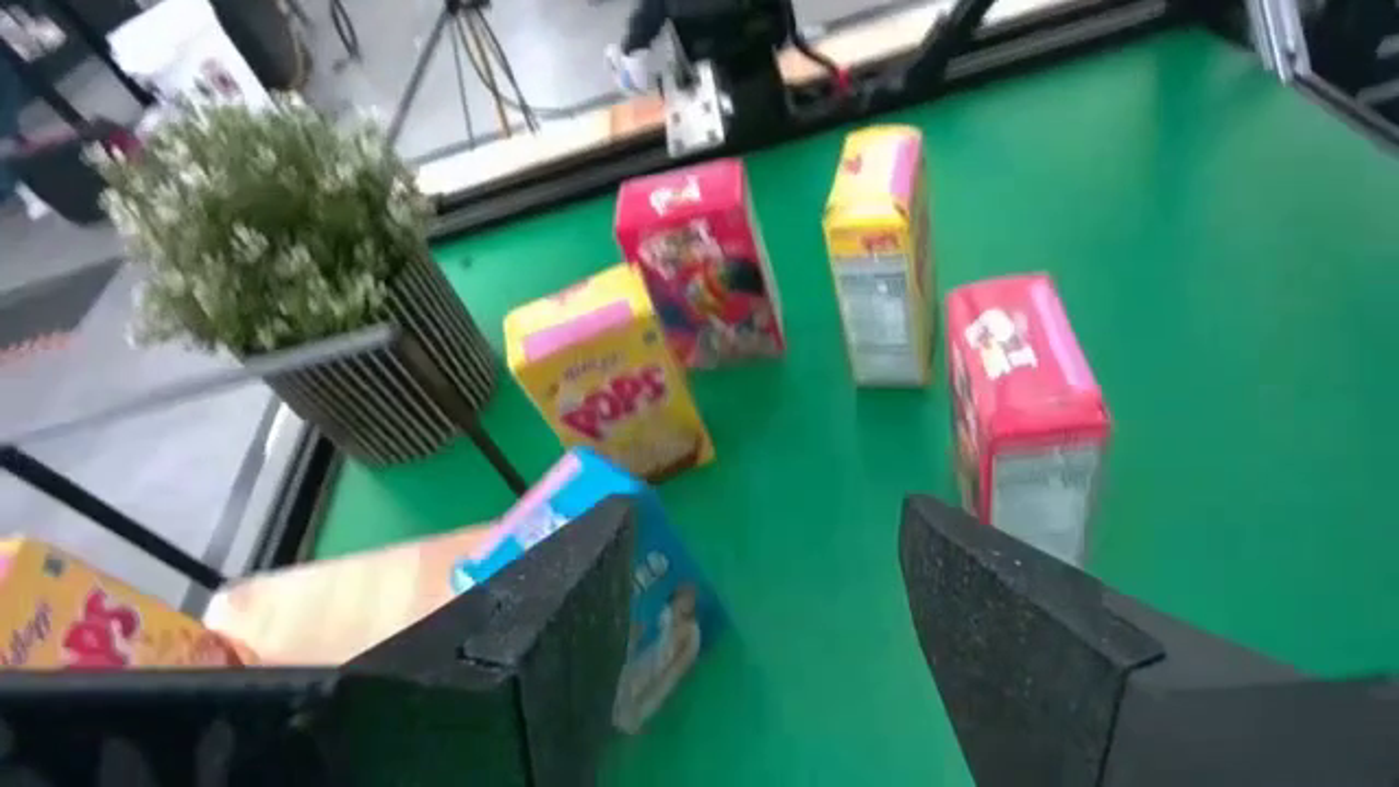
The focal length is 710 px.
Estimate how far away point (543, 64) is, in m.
3.23
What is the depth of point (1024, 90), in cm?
57.4
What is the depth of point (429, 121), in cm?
310.4
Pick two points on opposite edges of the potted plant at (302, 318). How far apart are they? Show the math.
True size ≈ 22.6 cm
Opposite edges: (212, 105), (361, 458)
Size in pixels = √((361 - 212)² + (458 - 105)²) = 383 px
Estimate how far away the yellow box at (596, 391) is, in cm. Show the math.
True size ≈ 7.1 cm
Opposite edges: (543, 414), (674, 358)
Size in pixels = √((674 - 543)² + (414 - 358)²) = 142 px
Distance from the camera = focal length × true size / size in pixels = 710 × 7.1 / 142 = 35.5 cm
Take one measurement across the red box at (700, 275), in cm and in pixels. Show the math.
True size ≈ 12.2 cm
Opposite edges: (671, 171), (724, 360)
Size in pixels = √((724 - 671)² + (360 - 171)²) = 196 px
